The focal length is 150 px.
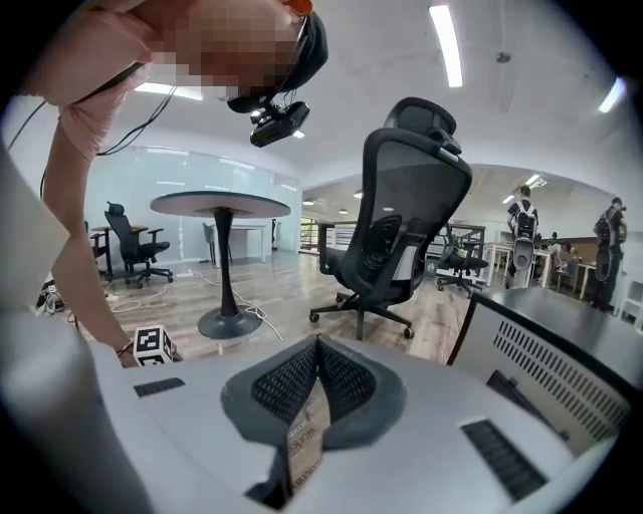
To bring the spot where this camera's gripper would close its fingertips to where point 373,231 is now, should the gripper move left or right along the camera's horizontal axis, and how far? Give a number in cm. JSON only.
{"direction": "right", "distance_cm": 20.7}

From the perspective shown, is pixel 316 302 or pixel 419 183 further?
pixel 316 302

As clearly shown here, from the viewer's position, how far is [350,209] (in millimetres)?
5196

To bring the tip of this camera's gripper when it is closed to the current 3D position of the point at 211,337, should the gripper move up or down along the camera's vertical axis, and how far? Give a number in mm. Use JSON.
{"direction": "down", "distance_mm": 369}

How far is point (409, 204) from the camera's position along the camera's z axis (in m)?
0.493

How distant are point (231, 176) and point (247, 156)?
2.258 feet

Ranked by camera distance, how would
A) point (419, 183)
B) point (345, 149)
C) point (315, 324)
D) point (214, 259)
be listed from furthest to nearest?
1. point (345, 149)
2. point (214, 259)
3. point (315, 324)
4. point (419, 183)

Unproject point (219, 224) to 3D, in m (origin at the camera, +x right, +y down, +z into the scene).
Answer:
(-0.576, -0.208, 0.751)

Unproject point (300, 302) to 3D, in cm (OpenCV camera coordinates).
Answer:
(-17.4, 35.1, 124.6)

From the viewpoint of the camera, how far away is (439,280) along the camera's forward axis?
1.892 metres

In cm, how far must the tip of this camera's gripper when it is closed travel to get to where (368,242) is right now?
53.6

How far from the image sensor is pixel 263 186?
3.529 metres

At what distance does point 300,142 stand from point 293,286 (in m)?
4.509

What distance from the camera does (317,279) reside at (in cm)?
196.8

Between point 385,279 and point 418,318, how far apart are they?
71.1cm

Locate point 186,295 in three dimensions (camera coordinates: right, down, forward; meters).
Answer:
(-1.251, 0.319, 1.111)

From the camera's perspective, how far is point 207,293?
1228mm

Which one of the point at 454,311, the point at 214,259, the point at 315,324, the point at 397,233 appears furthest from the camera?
the point at 214,259

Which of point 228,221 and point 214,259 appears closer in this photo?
point 228,221

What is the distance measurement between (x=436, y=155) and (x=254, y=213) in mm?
888

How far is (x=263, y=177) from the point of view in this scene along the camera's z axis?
11.391ft

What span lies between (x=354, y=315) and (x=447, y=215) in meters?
0.862

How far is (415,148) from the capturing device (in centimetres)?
34.6

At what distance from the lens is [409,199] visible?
1.562ft

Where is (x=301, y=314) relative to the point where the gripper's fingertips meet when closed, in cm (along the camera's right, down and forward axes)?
(-13.4, 33.3, 94.4)

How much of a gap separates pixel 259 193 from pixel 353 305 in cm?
368.4

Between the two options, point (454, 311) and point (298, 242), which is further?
point (298, 242)
